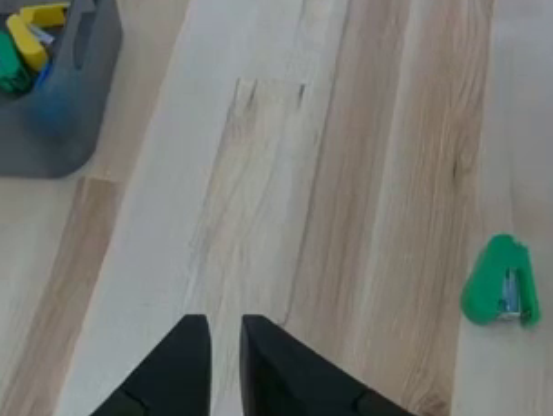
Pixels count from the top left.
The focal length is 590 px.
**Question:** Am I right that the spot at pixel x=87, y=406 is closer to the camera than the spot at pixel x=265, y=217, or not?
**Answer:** Yes

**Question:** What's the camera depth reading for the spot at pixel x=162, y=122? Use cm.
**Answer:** 33.5 cm

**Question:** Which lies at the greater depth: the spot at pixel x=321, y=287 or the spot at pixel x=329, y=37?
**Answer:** The spot at pixel x=329, y=37

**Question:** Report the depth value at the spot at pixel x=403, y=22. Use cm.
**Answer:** 35.8 cm

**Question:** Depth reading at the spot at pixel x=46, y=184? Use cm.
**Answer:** 32.1 cm

